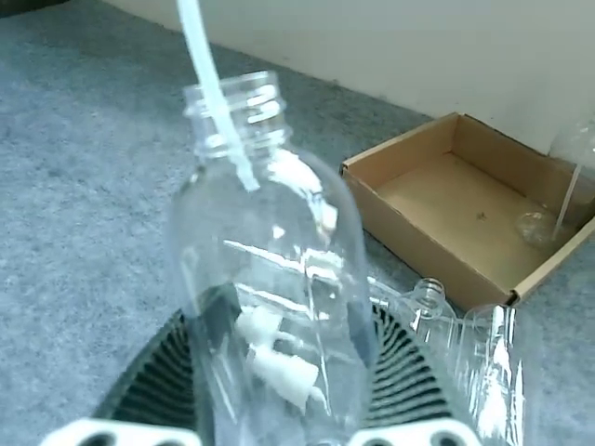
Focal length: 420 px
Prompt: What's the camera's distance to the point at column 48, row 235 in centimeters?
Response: 30.5

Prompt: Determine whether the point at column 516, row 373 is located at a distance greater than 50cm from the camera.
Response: No.

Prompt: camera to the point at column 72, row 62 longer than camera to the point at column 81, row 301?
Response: Yes.

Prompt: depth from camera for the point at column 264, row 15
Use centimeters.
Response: 50.9

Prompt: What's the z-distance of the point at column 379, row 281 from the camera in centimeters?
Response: 29.7

